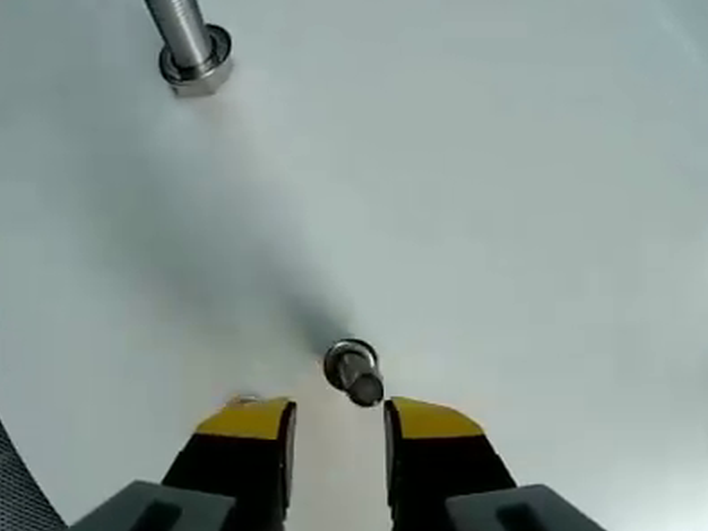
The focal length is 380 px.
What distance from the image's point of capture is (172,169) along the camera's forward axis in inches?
6.02

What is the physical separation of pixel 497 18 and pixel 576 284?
162mm

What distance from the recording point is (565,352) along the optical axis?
0.512 ft

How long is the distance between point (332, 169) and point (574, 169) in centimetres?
12.7

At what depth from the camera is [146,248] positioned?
0.146 m

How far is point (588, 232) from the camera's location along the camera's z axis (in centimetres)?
16.7

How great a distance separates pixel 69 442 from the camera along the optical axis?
0.421 feet

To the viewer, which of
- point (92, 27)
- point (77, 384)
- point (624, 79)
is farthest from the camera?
point (624, 79)

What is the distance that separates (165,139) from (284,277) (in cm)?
8.7

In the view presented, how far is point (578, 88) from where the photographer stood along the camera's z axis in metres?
0.182

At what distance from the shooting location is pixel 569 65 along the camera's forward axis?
0.185 m

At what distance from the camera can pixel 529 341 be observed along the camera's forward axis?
155mm

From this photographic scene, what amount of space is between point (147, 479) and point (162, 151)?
15.1 cm

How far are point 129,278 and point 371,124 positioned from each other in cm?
12.9

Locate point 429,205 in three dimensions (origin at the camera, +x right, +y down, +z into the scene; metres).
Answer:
(0.033, -0.026, 0.160)

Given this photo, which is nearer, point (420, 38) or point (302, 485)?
point (302, 485)

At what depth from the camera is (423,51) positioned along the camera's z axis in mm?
174

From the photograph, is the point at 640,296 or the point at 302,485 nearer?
the point at 302,485

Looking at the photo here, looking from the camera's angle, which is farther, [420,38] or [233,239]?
[420,38]

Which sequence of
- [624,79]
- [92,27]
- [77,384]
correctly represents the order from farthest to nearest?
[624,79] → [92,27] → [77,384]

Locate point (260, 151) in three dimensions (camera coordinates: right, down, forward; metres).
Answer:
(-0.041, -0.050, 0.158)

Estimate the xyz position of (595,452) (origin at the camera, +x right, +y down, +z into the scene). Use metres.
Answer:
(0.127, 0.099, 0.150)

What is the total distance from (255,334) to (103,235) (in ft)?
0.279
